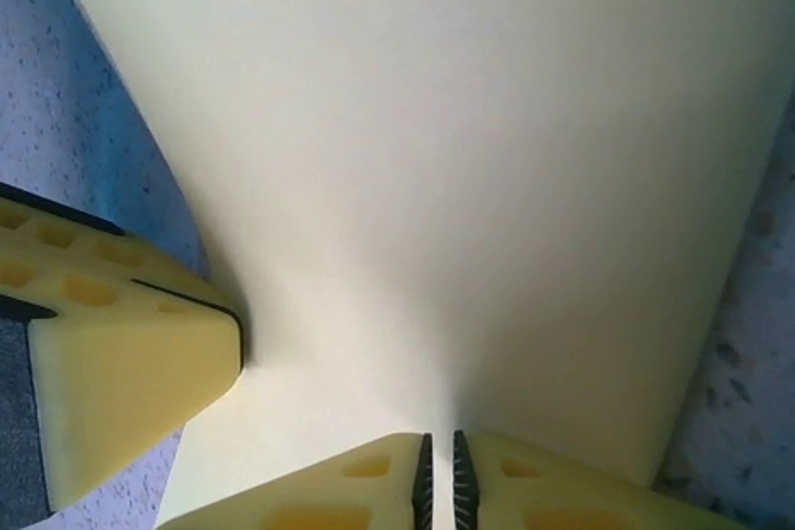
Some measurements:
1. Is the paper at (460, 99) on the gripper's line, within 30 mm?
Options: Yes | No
No
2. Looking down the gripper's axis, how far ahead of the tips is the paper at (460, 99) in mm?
10 mm.
